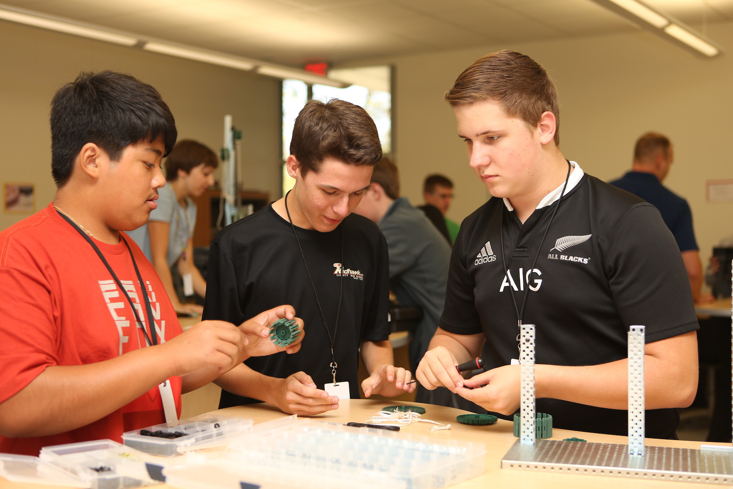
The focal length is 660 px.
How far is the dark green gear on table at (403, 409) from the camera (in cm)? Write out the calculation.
Edge pixels: (383, 407), (425, 410)
Physical size ≈ 10.4 cm
Size in pixels = sqrt((425 - 383)^2 + (410 - 407)^2) = 42 px
Distance from the camera = focal length * physical size / size in pixels = 660 * 10.4 / 42 = 163.4 cm
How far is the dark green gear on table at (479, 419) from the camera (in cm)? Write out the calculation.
Edge pixels: (456, 419), (497, 419)
Physical size ≈ 9.3 cm
Size in pixels = 497 - 456 = 41 px
Distance from the camera = focal length * physical size / size in pixels = 660 * 9.3 / 41 = 149.7 cm
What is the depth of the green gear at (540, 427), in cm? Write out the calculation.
Edge pixels: (513, 425), (552, 426)
Physical size ≈ 8.0 cm
Size in pixels = sqrt((552 - 513)^2 + (426 - 425)^2) = 39 px
Distance from the camera = focal length * physical size / size in pixels = 660 * 8.0 / 39 = 135.4 cm
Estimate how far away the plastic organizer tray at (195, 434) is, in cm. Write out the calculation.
Edge pixels: (129, 446), (252, 420)
Physical size ≈ 24.4 cm
Size in pixels = sqrt((252 - 129)^2 + (446 - 420)^2) = 126 px
Distance from the camera = focal length * physical size / size in pixels = 660 * 24.4 / 126 = 127.8 cm
